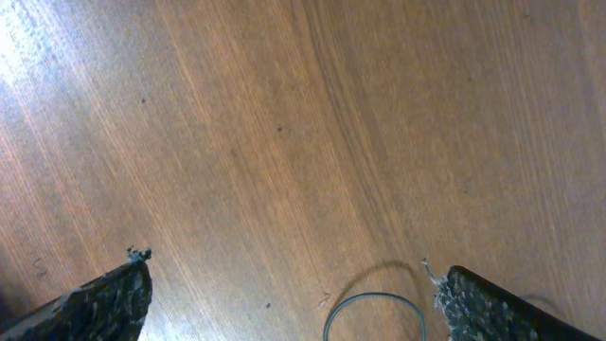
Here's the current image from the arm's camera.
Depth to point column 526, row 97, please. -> Approx. 30.7 cm.
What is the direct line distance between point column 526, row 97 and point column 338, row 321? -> Approx. 29.3 cm.
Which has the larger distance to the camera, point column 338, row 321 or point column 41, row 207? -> Point column 338, row 321.
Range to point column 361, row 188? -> Approx. 28.9 cm.
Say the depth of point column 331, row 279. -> Approx. 29.3 cm.
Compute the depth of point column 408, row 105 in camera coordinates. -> Approx. 28.8 cm.
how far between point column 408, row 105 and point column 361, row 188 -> Approx. 8.9 cm.
